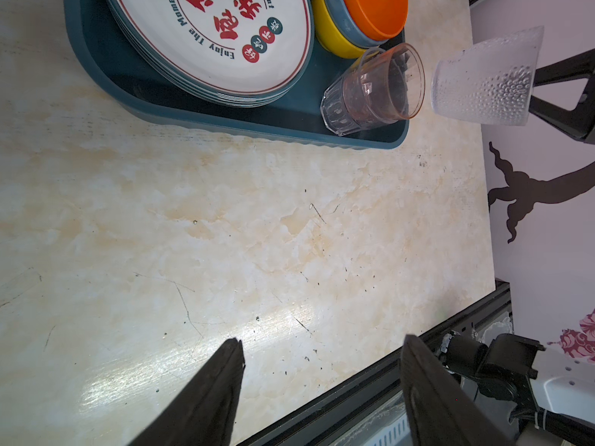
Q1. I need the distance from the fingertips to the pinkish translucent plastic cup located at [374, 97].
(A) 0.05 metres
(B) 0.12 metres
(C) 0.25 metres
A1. (C) 0.25 metres

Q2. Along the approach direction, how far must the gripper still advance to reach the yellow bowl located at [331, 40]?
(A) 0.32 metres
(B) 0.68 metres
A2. (A) 0.32 metres

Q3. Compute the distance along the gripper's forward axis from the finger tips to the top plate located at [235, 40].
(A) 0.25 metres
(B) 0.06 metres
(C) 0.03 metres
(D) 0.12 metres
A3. (A) 0.25 metres

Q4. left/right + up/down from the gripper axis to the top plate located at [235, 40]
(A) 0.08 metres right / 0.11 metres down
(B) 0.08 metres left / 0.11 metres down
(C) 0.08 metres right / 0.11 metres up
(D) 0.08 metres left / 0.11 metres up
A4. (D) 0.08 metres left / 0.11 metres up

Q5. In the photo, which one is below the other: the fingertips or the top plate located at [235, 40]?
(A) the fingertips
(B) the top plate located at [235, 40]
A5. (A) the fingertips

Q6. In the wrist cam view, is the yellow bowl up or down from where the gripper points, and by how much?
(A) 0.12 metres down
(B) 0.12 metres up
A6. (B) 0.12 metres up

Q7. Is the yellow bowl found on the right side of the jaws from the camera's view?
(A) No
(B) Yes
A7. (B) Yes

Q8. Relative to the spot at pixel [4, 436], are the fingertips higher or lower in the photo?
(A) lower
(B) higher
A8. (B) higher

